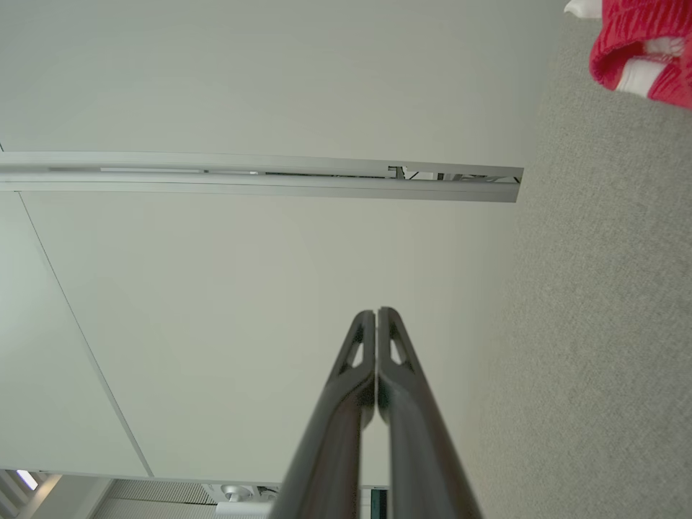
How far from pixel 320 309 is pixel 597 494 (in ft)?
2.138

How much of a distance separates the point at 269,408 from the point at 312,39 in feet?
2.696

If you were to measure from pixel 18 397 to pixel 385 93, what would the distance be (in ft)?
3.936

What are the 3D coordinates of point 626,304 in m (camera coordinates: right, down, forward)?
(0.149, 0.024, 0.175)

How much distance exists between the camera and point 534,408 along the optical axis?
260 mm

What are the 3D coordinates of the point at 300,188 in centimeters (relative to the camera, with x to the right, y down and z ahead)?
(-8.6, -13.5, 70.1)

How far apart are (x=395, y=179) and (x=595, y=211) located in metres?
0.494

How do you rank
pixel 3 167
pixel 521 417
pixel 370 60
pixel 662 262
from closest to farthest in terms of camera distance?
pixel 662 262
pixel 521 417
pixel 370 60
pixel 3 167

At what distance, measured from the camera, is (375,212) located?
71.0cm

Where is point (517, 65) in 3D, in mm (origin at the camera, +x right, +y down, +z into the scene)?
(280, -318, 582)

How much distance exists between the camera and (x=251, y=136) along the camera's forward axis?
0.674 m

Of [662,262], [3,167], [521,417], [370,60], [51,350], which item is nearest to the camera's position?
[662,262]

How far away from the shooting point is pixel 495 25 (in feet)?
1.853

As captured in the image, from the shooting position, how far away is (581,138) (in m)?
0.236

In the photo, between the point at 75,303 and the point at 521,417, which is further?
the point at 75,303

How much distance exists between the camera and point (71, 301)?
2.721ft

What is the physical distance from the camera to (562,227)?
249 mm

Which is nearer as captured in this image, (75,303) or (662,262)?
(662,262)

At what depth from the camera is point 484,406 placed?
15.47 inches

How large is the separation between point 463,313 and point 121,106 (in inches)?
30.24

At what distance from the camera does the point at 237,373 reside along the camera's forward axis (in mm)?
883

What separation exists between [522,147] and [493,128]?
64 millimetres
